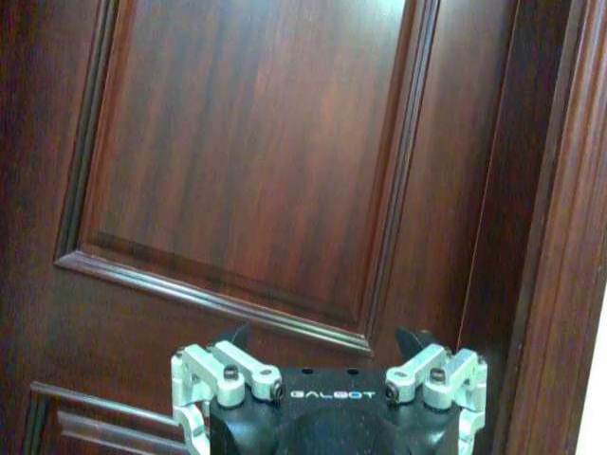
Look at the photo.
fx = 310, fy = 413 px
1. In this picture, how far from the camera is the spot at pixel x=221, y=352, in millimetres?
It's about 151 mm away.
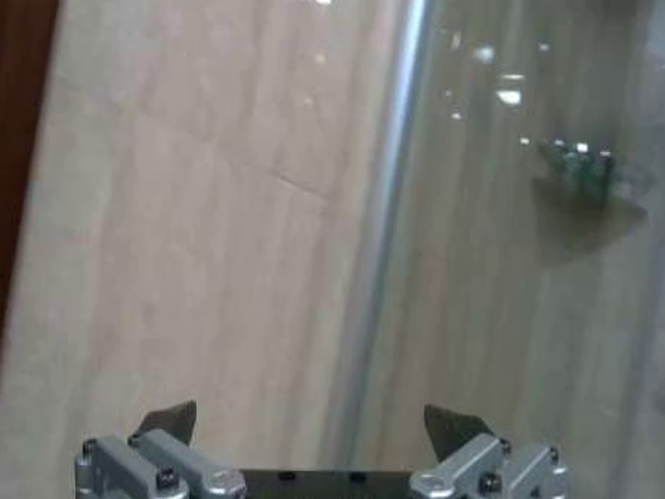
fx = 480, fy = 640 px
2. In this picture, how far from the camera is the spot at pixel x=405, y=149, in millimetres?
It's about 765 mm away.
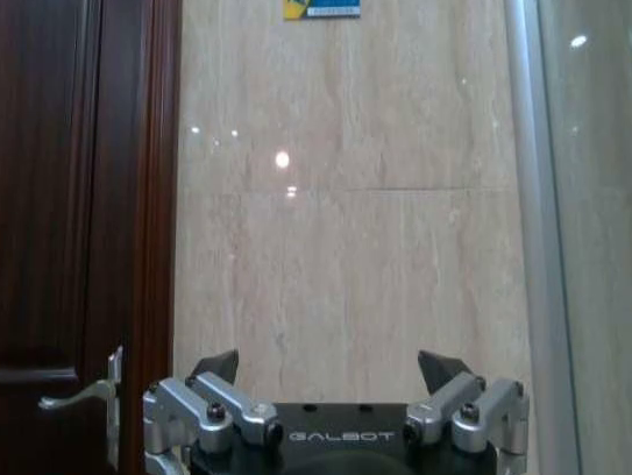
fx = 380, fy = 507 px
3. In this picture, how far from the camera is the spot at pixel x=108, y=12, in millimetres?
It's about 662 mm away.
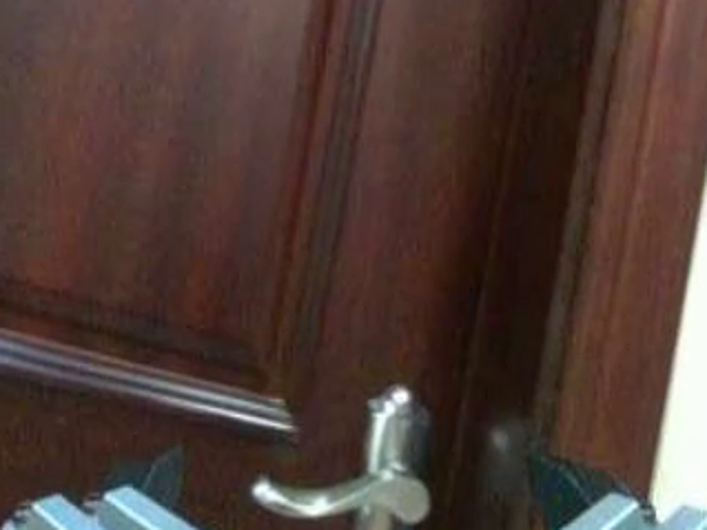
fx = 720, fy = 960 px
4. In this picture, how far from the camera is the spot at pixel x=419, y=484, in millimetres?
It's about 470 mm away.
